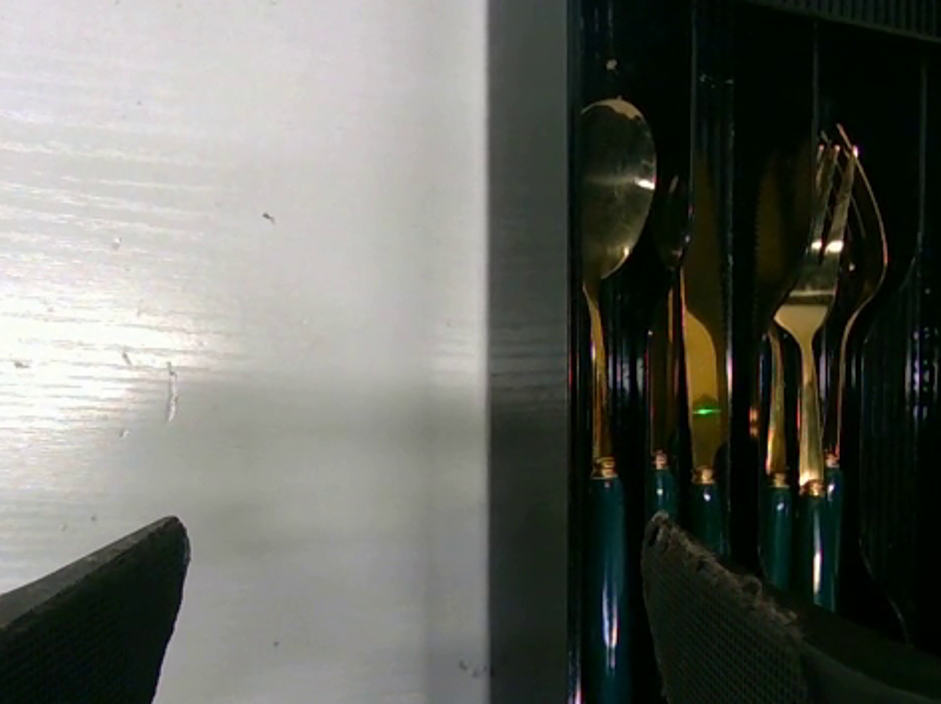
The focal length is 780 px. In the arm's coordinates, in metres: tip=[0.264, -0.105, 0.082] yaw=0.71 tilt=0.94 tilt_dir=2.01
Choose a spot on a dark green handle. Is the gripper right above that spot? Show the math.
Dark green handle: pixel (607, 621)
Where the gripper would land: (329, 506)
Error right in the image ≈ 0.076 m
Error up in the image ≈ -0.033 m
Image right, in the arm's axes = (cos(yaw), sin(yaw)) = (cos(0.71), sin(0.71)) = (0.758, 0.652)
Image up, in the arm's axes = (-sin(yaw), cos(yaw)) = (-0.652, 0.758)
Move = error right × image right + error up × image up = 0.076 × (0.758, 0.652) + (-0.033) × (-0.652, 0.758) = (0.079, 0.025) m
Target = tip + move = (0.264, -0.105) + (0.079, 0.025) = (0.343, -0.080) m
Length of the move = √(0.079² + 0.025²) = 0.083 m
Lined up (within 0.02 m)? 0.083 ≥ 0.02, so no
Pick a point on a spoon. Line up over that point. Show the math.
Spoon: pixel (615, 183)
Where the gripper would land: (329, 506)
Error right in the image ≈ 0.068 m
Error up in the image ≈ 0.087 m
Image right, in the arm's axes = (cos(yaw), sin(yaw)) = (cos(0.71), sin(0.71)) = (0.758, 0.652)
Image up, in the arm's axes = (-sin(yaw), cos(yaw)) = (-0.652, 0.758)
Move = error right × image right + error up × image up = 0.068 × (0.758, 0.652) + 0.087 × (-0.652, 0.758) = (-0.005, 0.110) m
Target = tip + move = (0.264, -0.105) + (-0.005, 0.110) = (0.259, 0.005) m
Length of the move = √((-0.005)² + 0.110²) = 0.110 m
Lined up before the move (within 0.02 m)? 0.110 ≥ 0.02, so no
